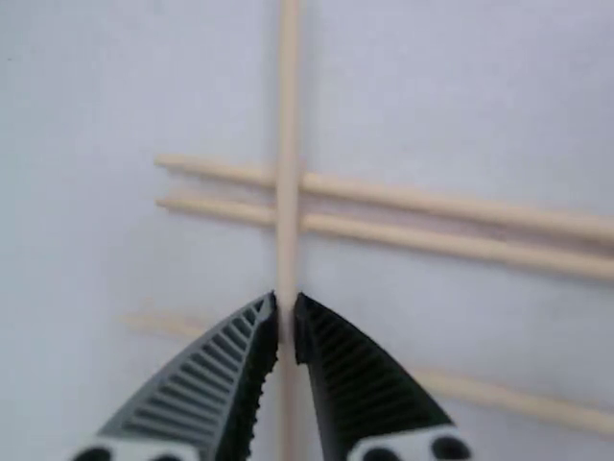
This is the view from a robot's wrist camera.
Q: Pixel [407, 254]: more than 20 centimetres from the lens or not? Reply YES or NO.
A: NO
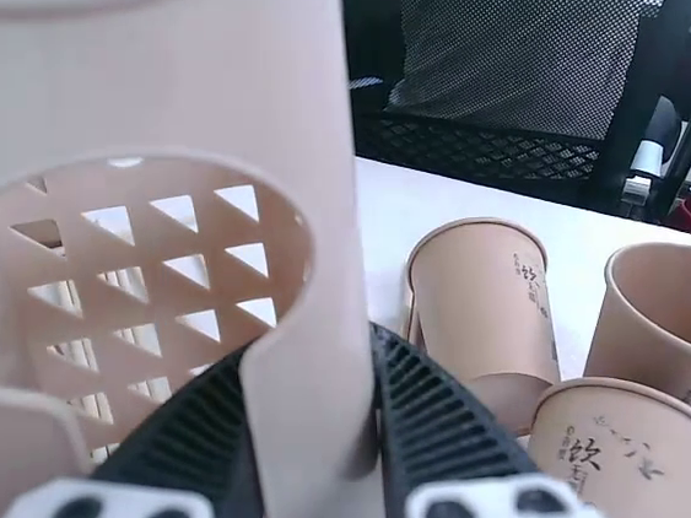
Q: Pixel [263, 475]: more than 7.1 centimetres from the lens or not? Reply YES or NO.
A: YES
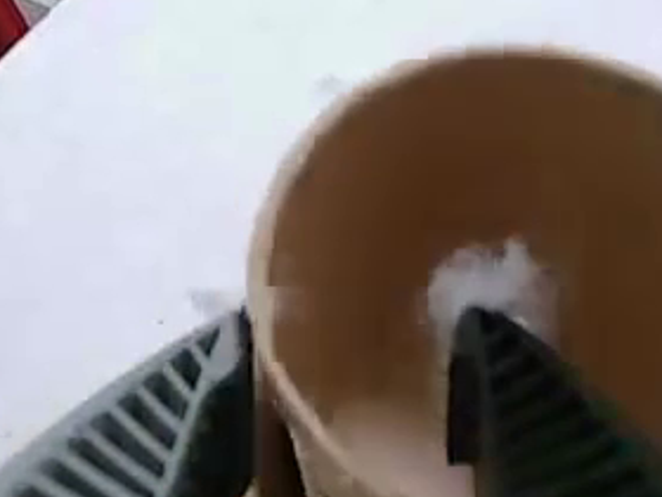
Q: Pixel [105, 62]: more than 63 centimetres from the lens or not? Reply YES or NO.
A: NO
